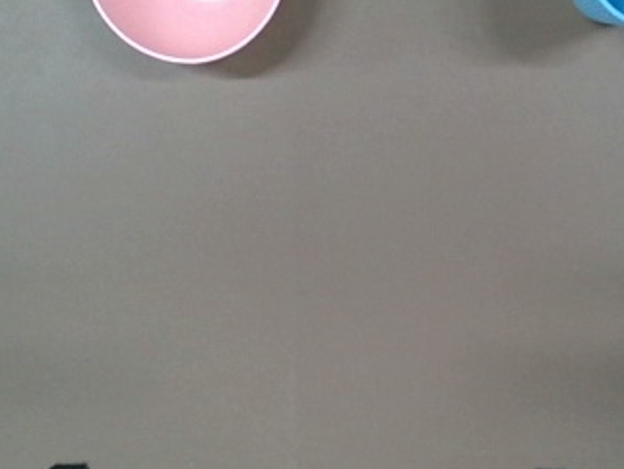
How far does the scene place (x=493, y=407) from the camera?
565mm

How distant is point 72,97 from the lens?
0.564 m

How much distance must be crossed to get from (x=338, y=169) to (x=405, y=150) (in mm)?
51

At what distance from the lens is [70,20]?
55.5cm

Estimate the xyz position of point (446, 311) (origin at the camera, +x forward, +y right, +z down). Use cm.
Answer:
(55.6, 10.1, 5.7)

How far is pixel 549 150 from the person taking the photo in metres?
0.527

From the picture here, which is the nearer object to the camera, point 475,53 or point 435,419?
point 475,53

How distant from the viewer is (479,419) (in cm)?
56.8

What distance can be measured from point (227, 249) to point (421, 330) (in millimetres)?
157

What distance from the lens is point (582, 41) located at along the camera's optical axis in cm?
51.1

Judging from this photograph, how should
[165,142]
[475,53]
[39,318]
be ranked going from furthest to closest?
[39,318]
[165,142]
[475,53]

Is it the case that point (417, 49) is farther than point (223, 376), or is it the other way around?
point (223, 376)

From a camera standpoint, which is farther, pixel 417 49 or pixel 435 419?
pixel 435 419

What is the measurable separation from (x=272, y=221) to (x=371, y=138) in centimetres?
9.6

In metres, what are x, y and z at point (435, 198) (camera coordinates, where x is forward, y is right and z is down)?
(0.543, 0.090, -0.026)

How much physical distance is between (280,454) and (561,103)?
340 millimetres

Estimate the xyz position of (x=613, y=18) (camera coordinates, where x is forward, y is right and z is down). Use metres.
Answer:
(0.430, 0.180, -0.129)

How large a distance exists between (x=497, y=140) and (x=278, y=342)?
0.222 m

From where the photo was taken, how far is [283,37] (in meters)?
0.537

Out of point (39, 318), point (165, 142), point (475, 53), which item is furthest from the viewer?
point (39, 318)

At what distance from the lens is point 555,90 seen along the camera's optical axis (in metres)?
0.519

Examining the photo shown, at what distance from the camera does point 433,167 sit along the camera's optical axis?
539 millimetres

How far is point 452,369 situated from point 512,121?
0.190m
